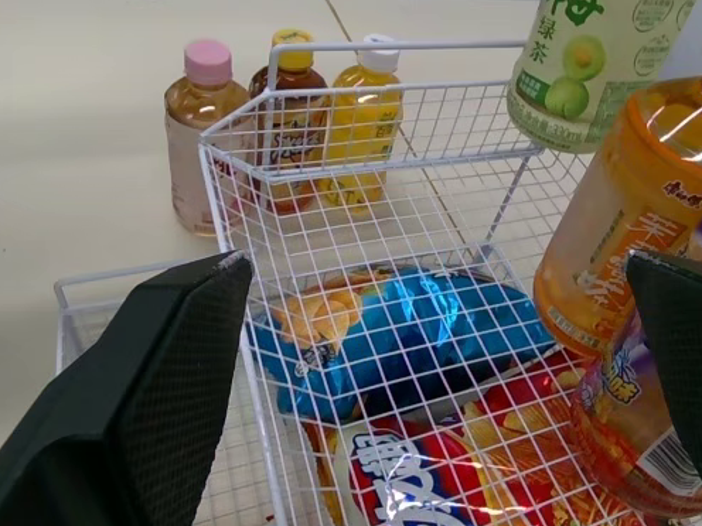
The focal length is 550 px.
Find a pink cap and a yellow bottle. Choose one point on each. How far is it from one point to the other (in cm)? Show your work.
Pink cap: at (207, 57), depth ≈ 37.3 cm
Yellow bottle: at (364, 118), depth ≈ 43.5 cm
Gap across the image ≈ 10.7 cm
Depth gap = 43.5 − 37.3 = 6.2 cm
Total distance = √(gap across the image² + depth gap²) = √(10.7² + 6.2²) = 12.4 cm
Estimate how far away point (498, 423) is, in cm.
30.5
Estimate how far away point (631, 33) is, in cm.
22.6
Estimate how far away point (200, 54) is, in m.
0.374
